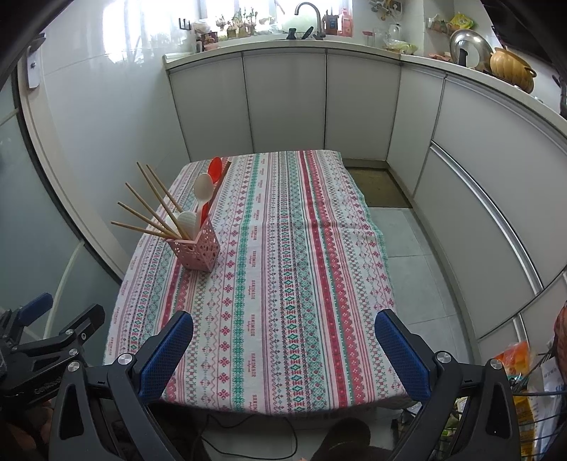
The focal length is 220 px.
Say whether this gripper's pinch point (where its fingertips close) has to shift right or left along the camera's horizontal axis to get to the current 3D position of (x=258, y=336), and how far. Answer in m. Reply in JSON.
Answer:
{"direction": "left", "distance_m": 0.045}

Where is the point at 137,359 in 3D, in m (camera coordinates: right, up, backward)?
(-0.061, -0.045, -0.066)

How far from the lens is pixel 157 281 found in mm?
426

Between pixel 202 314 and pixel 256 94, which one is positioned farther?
pixel 256 94

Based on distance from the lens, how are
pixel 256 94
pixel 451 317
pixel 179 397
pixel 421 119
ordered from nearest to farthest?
pixel 179 397 → pixel 451 317 → pixel 421 119 → pixel 256 94

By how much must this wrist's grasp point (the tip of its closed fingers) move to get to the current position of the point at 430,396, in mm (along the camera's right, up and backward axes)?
(49, -14, 80)

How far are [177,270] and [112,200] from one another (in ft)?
1.41

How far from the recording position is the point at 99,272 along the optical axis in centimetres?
41.1

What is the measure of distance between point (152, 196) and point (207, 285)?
66.5 centimetres

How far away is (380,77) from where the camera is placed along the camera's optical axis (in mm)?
788

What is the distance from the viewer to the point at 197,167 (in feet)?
2.43

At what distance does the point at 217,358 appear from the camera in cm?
32.5

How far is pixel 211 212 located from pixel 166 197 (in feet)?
0.70

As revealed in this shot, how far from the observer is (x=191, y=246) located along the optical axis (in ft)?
1.26

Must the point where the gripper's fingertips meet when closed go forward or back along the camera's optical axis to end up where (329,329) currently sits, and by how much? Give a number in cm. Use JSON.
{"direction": "forward", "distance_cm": 22.6}

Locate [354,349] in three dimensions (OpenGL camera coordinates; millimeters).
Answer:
(118, -168, -329)

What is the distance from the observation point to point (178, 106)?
2.972 ft

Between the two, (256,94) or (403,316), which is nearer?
(403,316)

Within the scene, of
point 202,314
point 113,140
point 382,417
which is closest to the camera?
point 202,314

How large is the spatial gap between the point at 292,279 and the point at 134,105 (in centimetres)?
90.3

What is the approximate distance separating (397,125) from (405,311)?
38.45 inches

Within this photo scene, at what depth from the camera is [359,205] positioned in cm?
55.5

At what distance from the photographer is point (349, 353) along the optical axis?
1.067 feet

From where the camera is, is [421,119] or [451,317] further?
[421,119]

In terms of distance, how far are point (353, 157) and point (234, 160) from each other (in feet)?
2.58

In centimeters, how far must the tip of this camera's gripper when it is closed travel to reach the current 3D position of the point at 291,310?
26.3

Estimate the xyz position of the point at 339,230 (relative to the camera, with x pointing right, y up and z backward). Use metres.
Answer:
(0.127, 0.044, -0.492)
